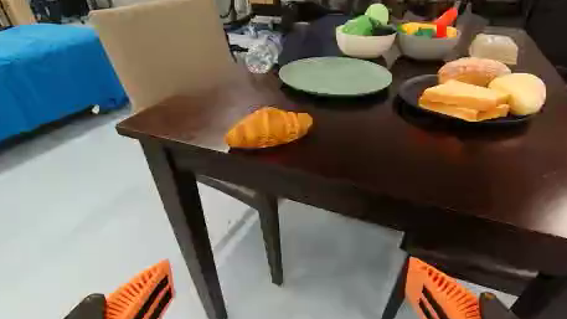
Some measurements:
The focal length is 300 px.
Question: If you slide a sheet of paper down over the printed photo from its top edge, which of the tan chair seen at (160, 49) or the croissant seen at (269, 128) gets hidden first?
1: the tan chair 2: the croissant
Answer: 1

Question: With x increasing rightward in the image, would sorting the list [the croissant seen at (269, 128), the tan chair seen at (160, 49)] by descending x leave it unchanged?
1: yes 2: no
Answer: 1

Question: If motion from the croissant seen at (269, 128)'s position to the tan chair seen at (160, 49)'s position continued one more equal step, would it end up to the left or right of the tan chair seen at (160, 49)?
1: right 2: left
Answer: 2

